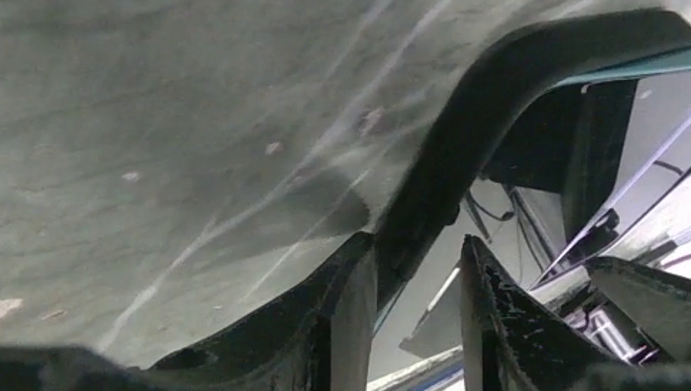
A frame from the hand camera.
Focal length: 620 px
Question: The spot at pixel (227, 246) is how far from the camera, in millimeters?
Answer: 128 millimetres

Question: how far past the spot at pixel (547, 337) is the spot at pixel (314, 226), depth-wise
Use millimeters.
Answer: 59 millimetres

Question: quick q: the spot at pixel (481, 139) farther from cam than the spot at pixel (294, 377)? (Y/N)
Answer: Y

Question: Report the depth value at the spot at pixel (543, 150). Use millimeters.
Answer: 139 millimetres

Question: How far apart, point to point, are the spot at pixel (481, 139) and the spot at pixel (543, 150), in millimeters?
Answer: 26 millimetres

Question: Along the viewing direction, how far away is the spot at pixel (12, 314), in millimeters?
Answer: 110 millimetres

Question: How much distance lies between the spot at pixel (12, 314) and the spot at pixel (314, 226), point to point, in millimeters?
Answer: 58 millimetres

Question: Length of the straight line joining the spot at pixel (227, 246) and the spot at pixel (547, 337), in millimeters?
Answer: 69 millimetres

